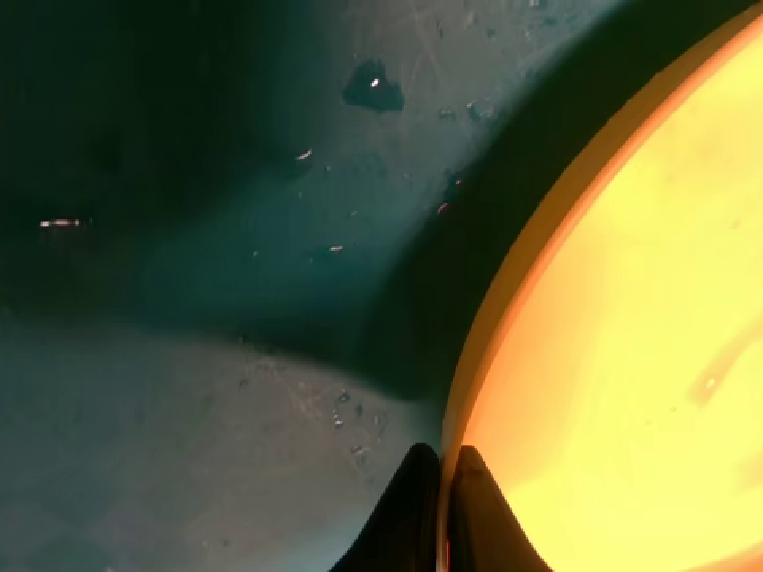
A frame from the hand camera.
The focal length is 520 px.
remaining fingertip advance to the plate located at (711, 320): 3 centimeters
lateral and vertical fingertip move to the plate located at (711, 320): right 6 centimeters, up 2 centimeters
